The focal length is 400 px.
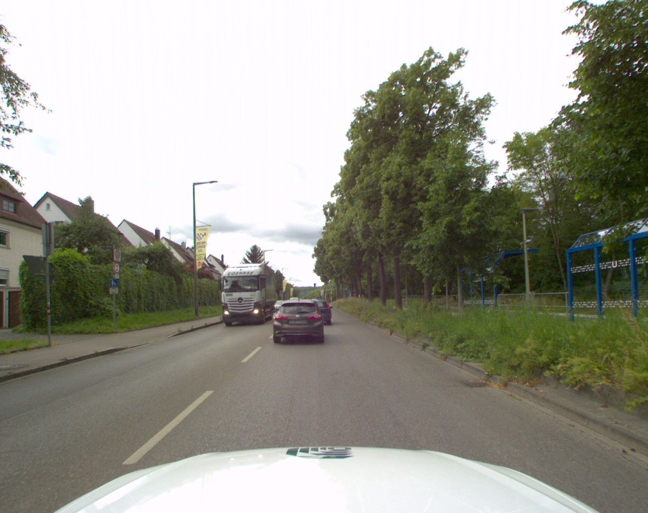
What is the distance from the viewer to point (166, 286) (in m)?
29.9

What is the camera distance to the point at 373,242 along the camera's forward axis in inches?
998

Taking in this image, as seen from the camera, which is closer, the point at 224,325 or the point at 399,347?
the point at 399,347

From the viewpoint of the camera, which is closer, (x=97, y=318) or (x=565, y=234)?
(x=97, y=318)

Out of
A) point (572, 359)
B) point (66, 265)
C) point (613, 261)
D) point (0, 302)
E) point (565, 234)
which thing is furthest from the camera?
point (565, 234)

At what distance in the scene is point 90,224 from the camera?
974 inches

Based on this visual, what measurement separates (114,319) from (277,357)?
40.3 feet

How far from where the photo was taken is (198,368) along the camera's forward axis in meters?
8.89

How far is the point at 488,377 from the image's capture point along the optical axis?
7253mm

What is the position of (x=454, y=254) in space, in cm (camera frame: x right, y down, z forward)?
(464, -3, 1444)

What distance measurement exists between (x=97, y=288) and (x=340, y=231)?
17.6 meters

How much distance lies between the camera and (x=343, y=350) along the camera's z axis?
11653mm

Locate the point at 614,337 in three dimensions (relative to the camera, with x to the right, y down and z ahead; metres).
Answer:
(3.80, 1.06, 5.25)

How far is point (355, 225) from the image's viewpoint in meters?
29.1

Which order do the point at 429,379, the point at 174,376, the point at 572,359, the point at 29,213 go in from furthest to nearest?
the point at 29,213 → the point at 174,376 → the point at 429,379 → the point at 572,359

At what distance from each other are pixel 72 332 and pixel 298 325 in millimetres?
12237

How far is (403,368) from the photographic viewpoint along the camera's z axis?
842 cm

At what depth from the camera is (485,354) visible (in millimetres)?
8314

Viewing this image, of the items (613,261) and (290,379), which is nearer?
(290,379)

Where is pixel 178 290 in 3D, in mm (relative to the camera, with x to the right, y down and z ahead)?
(-12157, 2856, 32658)

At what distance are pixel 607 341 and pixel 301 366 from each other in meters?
5.65

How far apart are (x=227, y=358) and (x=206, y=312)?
2709 centimetres

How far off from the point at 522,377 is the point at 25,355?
42.7ft
